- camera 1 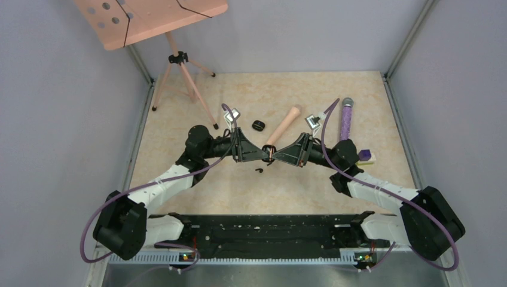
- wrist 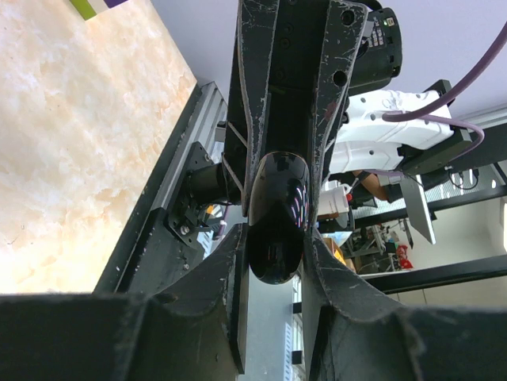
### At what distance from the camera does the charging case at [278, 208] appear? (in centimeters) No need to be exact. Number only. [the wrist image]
12

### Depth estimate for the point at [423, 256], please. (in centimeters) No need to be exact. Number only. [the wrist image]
480

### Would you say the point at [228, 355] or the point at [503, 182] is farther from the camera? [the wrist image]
point at [503, 182]

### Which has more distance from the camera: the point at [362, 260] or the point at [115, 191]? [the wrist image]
point at [362, 260]

